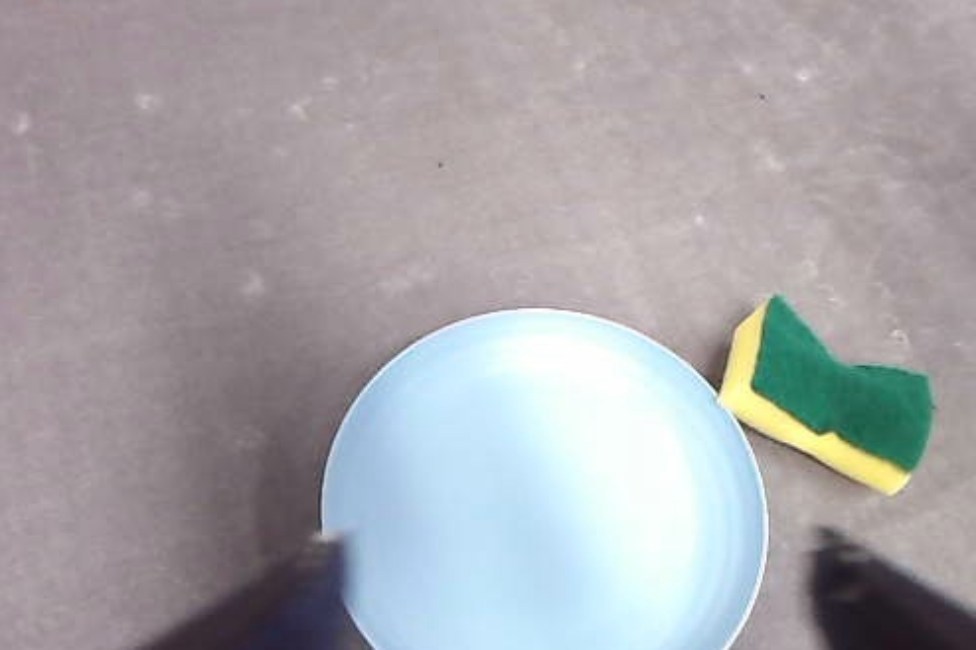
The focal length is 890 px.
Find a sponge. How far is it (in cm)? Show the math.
Location: (862, 417)
Edge pixels: (734, 345), (924, 447)
Apparent size = sqrt((924 - 734)**2 + (447 - 345)**2) = 216 px
True size ~ 10.2 cm
Distance from the camera = focal length * true size / apparent size = 890 * 10.2 / 216 = 42.0 cm
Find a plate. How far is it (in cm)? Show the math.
Location: (546, 487)
Edge pixels: (323, 520), (765, 520)
Apparent size = 765 - 323 = 442 px
True size ~ 20.0 cm
Distance from the camera = focal length * true size / apparent size = 890 * 20.0 / 442 = 40.3 cm
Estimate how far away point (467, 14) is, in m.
0.599
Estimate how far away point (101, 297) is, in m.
0.448
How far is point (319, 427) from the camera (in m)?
0.429
